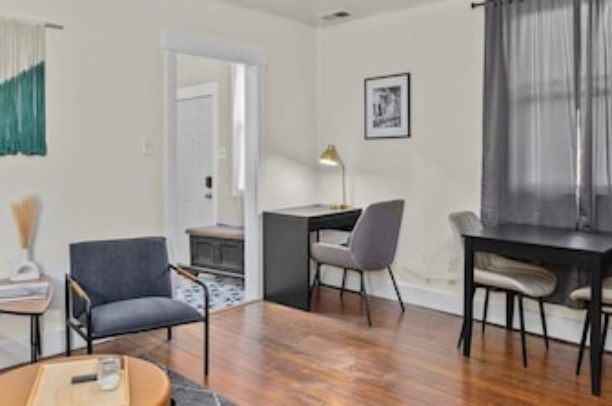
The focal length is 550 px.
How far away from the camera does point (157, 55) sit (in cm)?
388

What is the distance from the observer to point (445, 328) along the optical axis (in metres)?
4.14

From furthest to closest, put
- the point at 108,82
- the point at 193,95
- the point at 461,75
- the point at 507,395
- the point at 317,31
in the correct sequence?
the point at 193,95 > the point at 317,31 > the point at 461,75 > the point at 108,82 > the point at 507,395

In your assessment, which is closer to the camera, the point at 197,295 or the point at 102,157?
the point at 102,157

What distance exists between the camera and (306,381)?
3.16 m

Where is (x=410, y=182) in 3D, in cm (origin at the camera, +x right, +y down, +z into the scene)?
(87, -18, 475)

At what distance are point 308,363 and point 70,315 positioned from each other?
4.72ft

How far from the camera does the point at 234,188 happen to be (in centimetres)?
609

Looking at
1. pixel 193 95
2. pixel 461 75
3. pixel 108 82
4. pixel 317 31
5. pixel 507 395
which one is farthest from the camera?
pixel 193 95

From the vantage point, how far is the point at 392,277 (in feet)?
15.3

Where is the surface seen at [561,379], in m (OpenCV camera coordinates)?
(1.42, 0.98, 3.27)

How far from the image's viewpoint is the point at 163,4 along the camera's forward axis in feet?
12.8

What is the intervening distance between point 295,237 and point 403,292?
1.06 meters

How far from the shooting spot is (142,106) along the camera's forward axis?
3.81m

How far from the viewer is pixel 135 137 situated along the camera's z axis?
12.4ft

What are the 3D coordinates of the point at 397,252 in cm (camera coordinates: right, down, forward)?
(78, 41, 488)

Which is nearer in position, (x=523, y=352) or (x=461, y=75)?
(x=523, y=352)

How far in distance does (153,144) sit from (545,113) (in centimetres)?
273

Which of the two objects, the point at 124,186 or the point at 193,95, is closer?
the point at 124,186

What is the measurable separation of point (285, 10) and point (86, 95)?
6.35 feet

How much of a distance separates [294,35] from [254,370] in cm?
309

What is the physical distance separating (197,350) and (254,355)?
371 millimetres

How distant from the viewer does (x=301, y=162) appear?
5.22 meters
